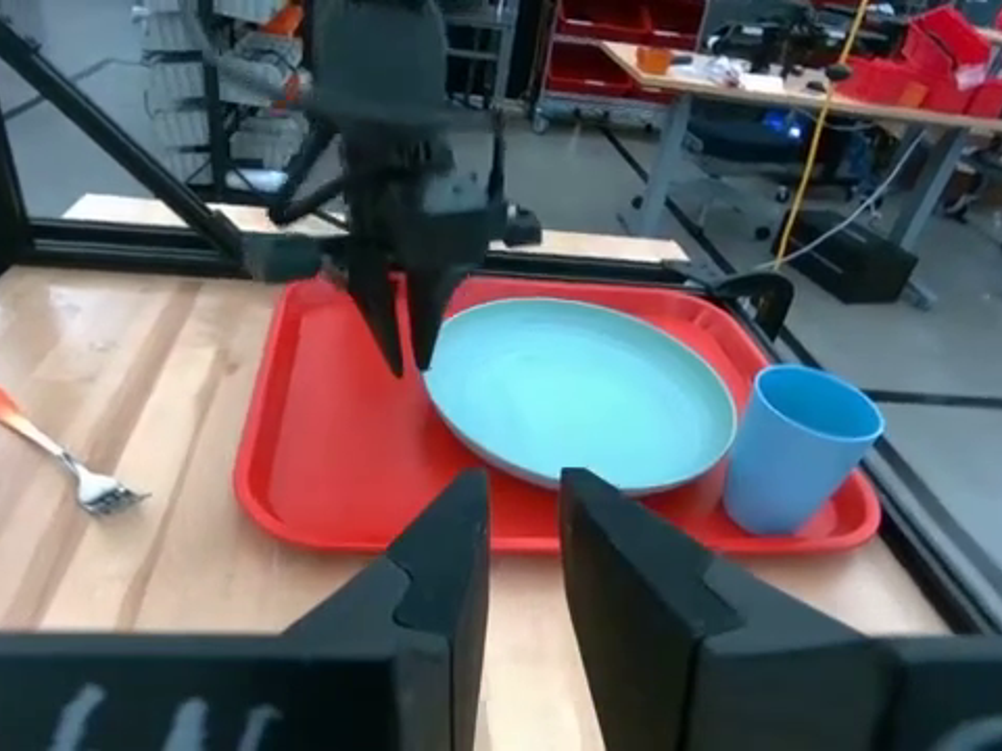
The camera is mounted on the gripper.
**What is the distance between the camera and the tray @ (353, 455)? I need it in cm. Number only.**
48

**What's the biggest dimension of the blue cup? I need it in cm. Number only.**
12

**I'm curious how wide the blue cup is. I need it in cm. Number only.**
7

